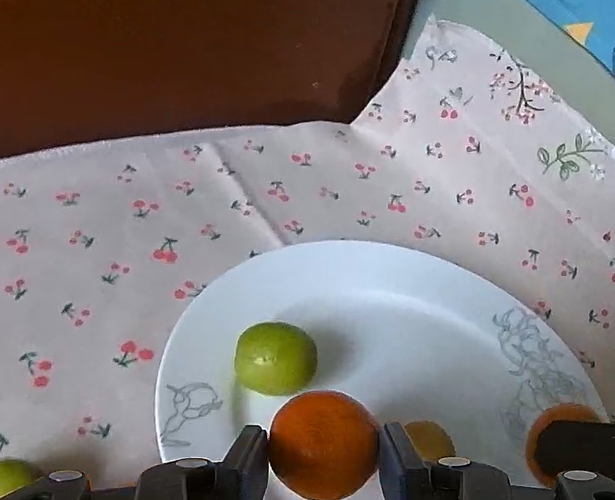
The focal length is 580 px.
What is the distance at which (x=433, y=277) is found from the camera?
0.975ft

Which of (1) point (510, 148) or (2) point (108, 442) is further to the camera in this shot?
(1) point (510, 148)

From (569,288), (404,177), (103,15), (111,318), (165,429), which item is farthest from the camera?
(404,177)

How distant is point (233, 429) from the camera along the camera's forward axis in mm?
210

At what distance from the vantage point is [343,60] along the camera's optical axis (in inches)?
15.50

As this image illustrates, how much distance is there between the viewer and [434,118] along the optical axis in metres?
0.38

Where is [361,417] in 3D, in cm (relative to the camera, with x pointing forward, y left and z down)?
(14.7, -1.4, 4.4)

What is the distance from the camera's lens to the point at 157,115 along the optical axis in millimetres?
350

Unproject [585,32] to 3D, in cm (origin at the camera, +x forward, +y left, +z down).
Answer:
(28.8, -15.7, -12.8)

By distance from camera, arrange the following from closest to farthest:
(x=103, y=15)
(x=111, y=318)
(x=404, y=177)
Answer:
(x=111, y=318) → (x=103, y=15) → (x=404, y=177)

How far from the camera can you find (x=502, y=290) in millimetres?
298

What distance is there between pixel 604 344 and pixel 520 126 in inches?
5.50

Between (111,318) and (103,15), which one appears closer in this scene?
(111,318)

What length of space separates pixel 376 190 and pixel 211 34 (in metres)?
0.14

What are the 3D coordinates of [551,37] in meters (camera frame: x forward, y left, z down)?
(0.311, -0.145, -0.131)

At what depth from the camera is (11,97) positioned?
288mm

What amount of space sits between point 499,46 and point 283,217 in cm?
17.9

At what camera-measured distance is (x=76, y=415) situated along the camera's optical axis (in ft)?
0.68

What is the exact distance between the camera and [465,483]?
0.299 ft

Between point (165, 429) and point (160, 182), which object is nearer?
point (165, 429)

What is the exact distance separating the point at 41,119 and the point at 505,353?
11.29 inches

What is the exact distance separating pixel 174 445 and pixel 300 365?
57 millimetres

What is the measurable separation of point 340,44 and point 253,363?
0.25 metres
